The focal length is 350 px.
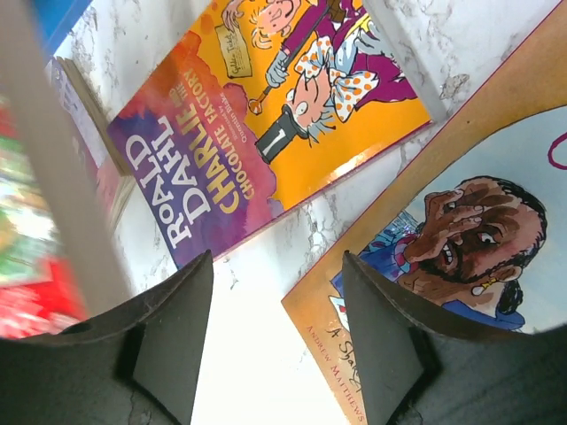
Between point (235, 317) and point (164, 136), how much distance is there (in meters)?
0.133

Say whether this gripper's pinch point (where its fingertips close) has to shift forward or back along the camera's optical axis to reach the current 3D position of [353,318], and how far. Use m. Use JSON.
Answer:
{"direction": "back", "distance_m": 0.024}

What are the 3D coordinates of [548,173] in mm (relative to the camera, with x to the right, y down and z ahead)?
(97, -15, 125)

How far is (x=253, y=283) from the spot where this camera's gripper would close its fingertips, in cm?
8.2

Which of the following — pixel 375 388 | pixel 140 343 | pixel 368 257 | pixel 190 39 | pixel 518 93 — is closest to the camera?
pixel 140 343

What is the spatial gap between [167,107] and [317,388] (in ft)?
0.654

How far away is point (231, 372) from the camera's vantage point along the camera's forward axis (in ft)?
0.797

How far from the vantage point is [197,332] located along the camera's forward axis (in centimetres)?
11.9

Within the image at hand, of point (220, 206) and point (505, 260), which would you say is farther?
point (220, 206)

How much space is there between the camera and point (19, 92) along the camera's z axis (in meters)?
0.142

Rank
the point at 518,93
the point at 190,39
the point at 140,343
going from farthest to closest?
the point at 190,39, the point at 518,93, the point at 140,343

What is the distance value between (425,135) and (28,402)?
160mm

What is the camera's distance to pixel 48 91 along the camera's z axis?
150 mm

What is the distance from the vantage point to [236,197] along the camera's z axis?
21.1 centimetres

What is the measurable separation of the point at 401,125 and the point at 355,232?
0.056 meters

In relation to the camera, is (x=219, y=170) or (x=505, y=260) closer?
(x=505, y=260)

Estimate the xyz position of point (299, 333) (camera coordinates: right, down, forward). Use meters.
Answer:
(0.010, 0.071, 0.204)

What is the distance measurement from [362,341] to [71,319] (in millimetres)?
108

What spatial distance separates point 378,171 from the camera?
171 mm

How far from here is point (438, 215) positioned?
149 millimetres

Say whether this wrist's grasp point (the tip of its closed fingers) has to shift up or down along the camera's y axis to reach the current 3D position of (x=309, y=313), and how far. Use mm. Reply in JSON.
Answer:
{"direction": "down", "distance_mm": 35}

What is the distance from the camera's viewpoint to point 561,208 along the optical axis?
12.3 cm

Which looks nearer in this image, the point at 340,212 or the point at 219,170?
the point at 340,212

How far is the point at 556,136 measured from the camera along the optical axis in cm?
12.3

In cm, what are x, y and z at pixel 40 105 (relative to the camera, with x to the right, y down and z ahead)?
(-10.3, -4.6, 14.6)

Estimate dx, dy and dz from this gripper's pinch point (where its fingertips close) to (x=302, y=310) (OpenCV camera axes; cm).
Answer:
(1.3, 3.4, 4.7)

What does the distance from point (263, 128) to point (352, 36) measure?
0.065m
